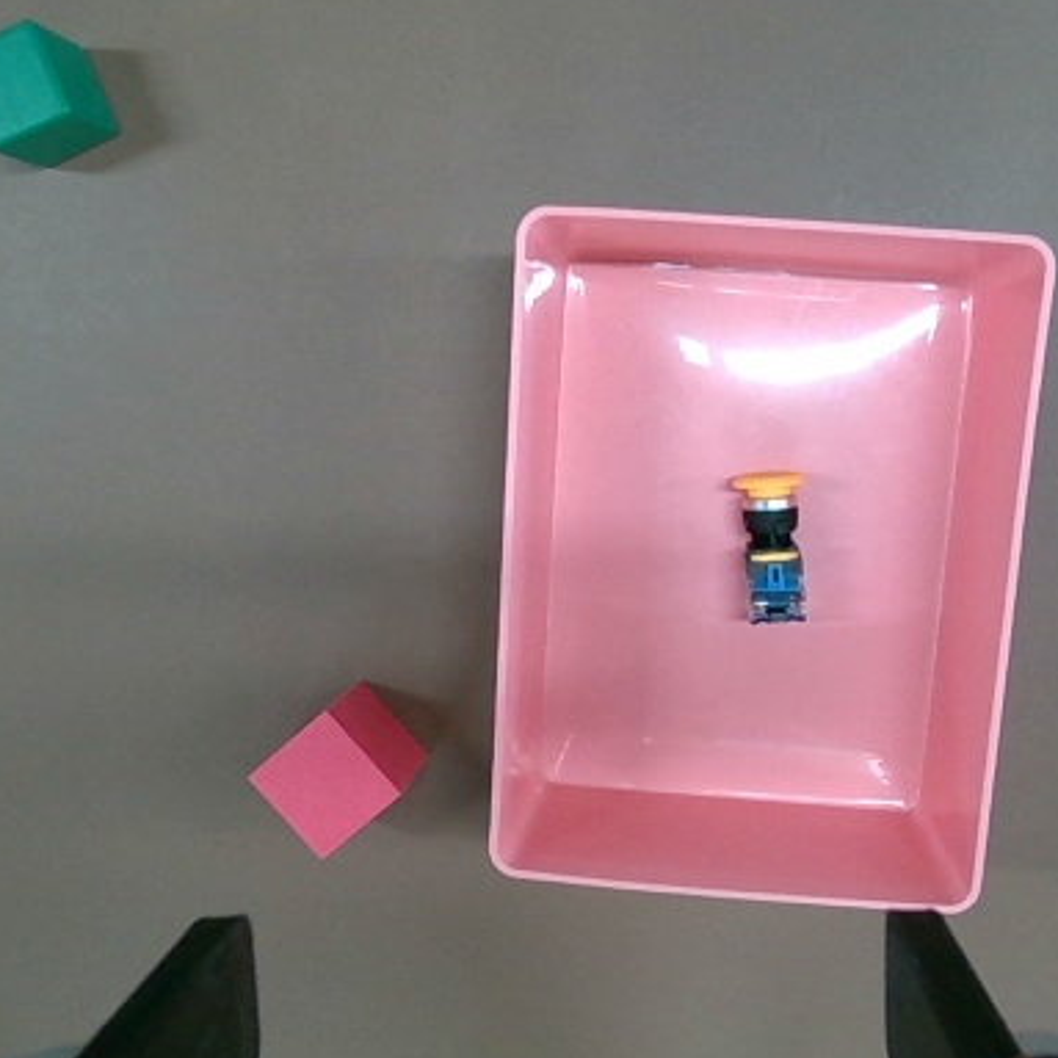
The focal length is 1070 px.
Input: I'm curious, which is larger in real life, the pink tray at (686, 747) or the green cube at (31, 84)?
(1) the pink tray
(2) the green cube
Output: 1
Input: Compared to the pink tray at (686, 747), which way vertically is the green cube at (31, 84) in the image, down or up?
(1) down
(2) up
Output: 2
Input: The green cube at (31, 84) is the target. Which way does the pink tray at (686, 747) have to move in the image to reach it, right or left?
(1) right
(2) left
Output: 2
